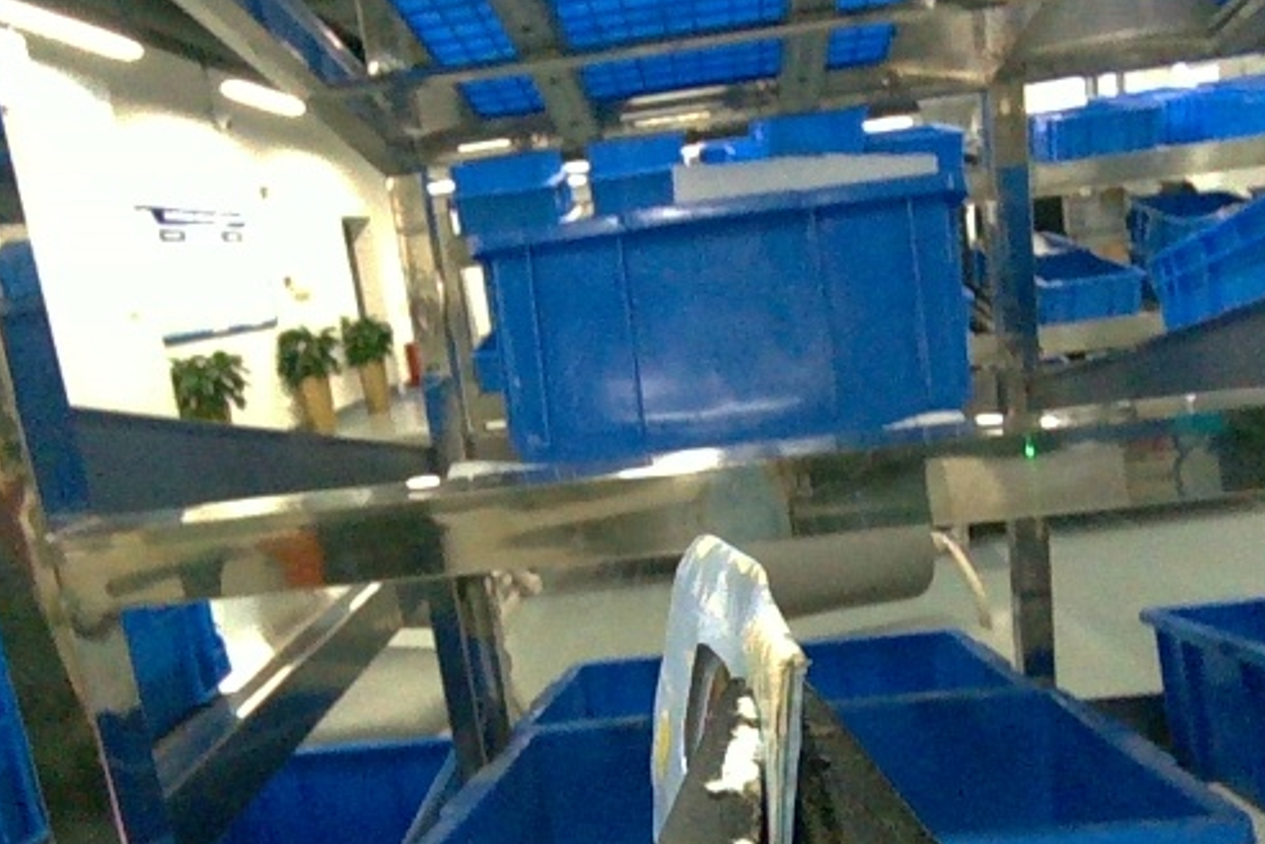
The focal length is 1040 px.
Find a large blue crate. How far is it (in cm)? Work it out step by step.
Location: (767, 317)
Opposite edges: (501, 350), (960, 295)
Size in the image = √((960 - 501)² + (350 - 295)²) = 462 px
Actual size ≈ 32.6 cm
Depth = focal length · actual size / size in the image = 1040 · 32.6 / 462 = 73.4 cm
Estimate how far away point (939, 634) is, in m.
1.178
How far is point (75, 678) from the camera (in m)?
0.463
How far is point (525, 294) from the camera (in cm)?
74.2
